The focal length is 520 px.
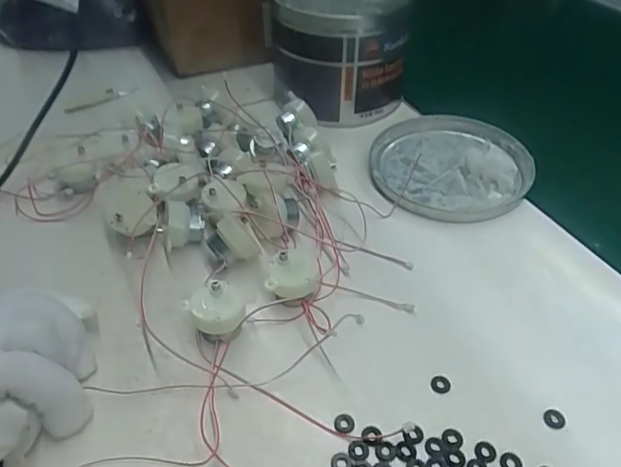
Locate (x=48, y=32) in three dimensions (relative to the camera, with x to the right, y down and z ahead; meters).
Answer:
(-0.284, -0.218, 0.566)

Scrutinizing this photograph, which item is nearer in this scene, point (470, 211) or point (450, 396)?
point (450, 396)

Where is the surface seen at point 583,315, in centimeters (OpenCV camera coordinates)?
(17.0, 5.1, 32.5)

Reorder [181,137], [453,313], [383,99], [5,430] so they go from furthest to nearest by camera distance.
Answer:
1. [383,99]
2. [181,137]
3. [453,313]
4. [5,430]

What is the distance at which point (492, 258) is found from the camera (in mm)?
357

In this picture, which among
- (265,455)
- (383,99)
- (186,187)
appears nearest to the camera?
(265,455)

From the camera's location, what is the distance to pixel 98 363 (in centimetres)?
30.2

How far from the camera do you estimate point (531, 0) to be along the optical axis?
1.18m

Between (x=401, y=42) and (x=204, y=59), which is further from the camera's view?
(x=204, y=59)

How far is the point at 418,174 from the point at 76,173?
26.7cm

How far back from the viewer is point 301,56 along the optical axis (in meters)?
0.44

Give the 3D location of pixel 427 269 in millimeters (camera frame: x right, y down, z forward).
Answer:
(80, 24, 358)

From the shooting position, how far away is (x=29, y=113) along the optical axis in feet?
2.24

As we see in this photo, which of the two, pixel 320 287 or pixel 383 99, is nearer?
pixel 320 287

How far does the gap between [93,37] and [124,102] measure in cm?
16.8

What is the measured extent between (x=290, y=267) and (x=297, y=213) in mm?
67

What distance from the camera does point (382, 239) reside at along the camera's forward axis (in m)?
0.37

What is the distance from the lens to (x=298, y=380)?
294 millimetres

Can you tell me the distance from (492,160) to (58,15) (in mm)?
468

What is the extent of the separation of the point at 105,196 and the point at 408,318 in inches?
9.34

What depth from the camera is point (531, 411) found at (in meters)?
0.28

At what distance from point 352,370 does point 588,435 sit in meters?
0.13

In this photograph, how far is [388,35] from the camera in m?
0.44
